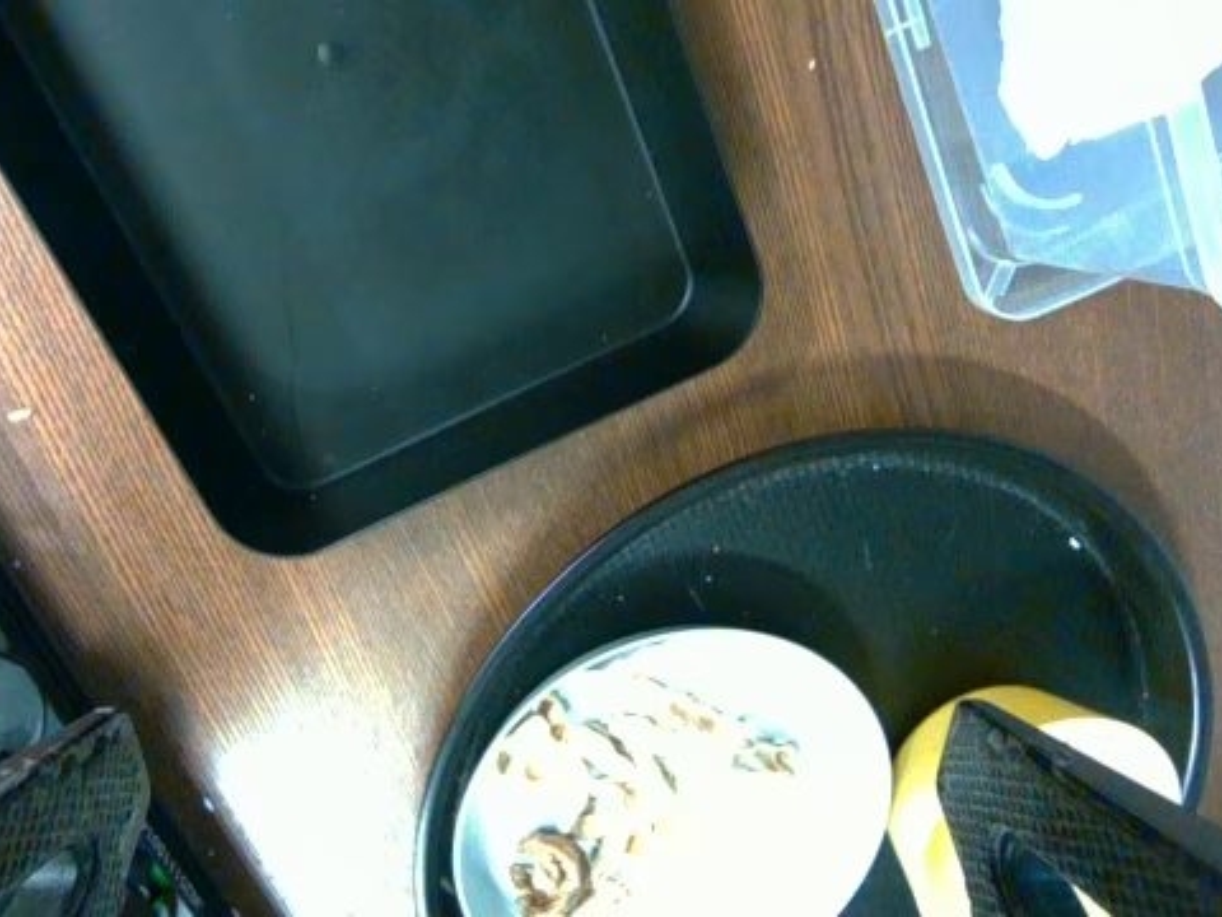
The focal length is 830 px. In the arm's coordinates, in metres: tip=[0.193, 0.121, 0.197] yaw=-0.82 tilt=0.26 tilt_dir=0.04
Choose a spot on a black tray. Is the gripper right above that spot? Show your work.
Black tray: pixel (380, 202)
Where the gripper would land: (445, 405)
Error right in the image ≈ -0.020 m
Error up in the image ≈ 0.069 m
Image right, in the arm's axes = (cos(yaw), sin(yaw)) = (cos(-0.82), sin(-0.82)) = (0.682, -0.731)
Image up, in the arm's axes = (-sin(yaw), cos(yaw)) = (0.731, 0.682)
Move = error right × image right + error up × image up = -0.020 × (0.682, -0.731) + 0.069 × (0.731, 0.682) = (0.037, 0.062) m
New position = tip + move = (0.193, 0.121) + (0.037, 0.062) = (0.230, 0.183) m
Distance to move = √(0.037² + 0.062²) = 0.072 m
Lined up (within 0.02 m)? 0.072 ≥ 0.02, so no
